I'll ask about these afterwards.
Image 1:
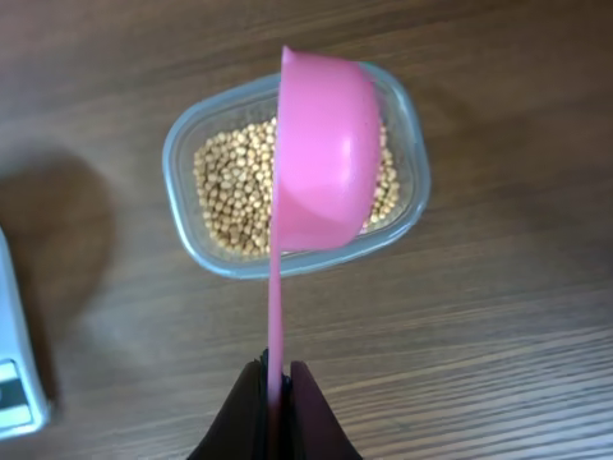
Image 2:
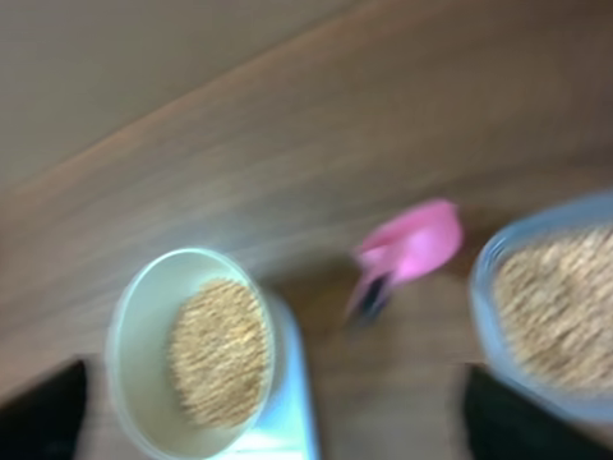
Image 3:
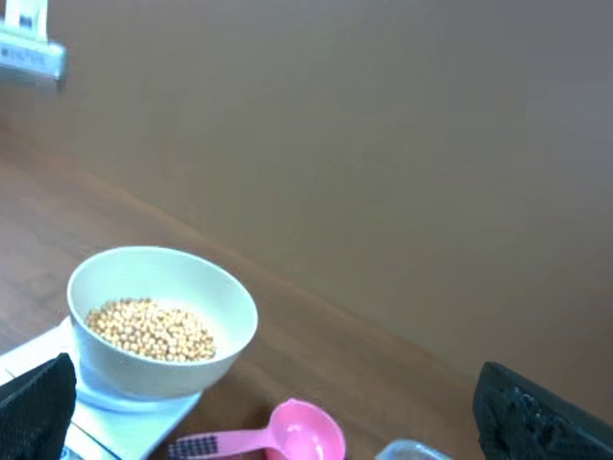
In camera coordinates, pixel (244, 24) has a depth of 61.5 centimetres.
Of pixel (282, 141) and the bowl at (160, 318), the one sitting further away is pixel (282, 141).
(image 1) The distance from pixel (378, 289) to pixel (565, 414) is 16.5 centimetres.
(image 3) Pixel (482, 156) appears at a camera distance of 55.8 centimetres.
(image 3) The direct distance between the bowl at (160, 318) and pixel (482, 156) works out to 44.5 centimetres.
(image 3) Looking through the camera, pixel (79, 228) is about 59.3 centimetres away.
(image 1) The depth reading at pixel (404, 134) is 26.1 centimetres.
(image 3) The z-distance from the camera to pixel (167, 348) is 36.7 centimetres.
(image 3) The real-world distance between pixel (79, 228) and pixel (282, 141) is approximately 33.3 centimetres.
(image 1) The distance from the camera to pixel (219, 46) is 33.1 centimetres.
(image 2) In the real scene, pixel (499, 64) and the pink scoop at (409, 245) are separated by 18.1 centimetres, point to point.
